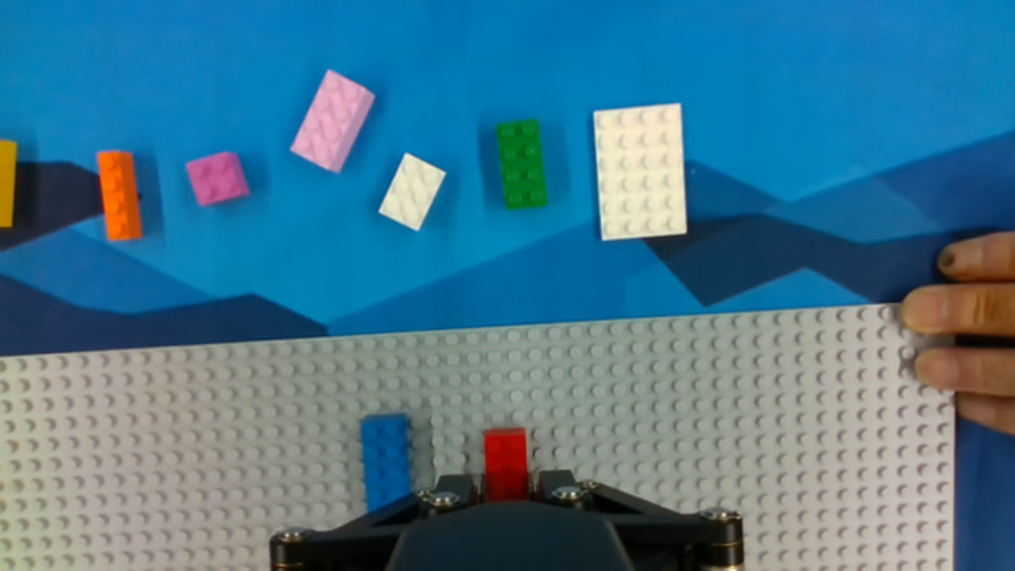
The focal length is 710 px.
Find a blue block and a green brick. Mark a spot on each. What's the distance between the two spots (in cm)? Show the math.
Blue block: pixel (383, 427), depth ≈ 27.2 cm
Green brick: pixel (524, 175), depth ≈ 26.4 cm
Gap across the image ≈ 10.9 cm
Depth gap = 27.2 - 26.4 = 0.8 cm
Distance = sqrt(gap across the image^2 + depth gap^2) = sqrt(10.9^2 + 0.8^2) = 10.9 cm
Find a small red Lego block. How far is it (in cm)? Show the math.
Position in the image: (505, 444)
Opposite edges: (485, 465), (526, 463)
Size in the image = sqrt((526 - 485)^2 + (465 - 463)^2) = 41 px
Physical size ≈ 1.5 cm
Distance = focal length * physical size / size in the image = 710 * 1.5 / 41 = 26.0 cm
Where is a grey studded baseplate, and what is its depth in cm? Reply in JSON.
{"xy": [758, 413], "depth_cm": 28.2}
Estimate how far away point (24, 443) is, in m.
0.282
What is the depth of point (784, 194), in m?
0.274
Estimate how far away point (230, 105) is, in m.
0.271
